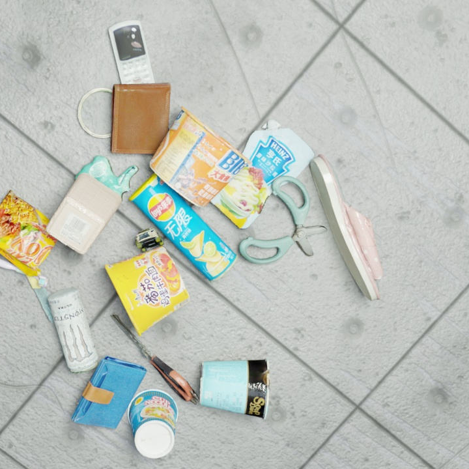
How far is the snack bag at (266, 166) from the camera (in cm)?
106.1
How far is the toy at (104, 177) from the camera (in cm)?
105.9
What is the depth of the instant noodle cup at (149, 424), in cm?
108.9
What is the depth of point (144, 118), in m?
1.014
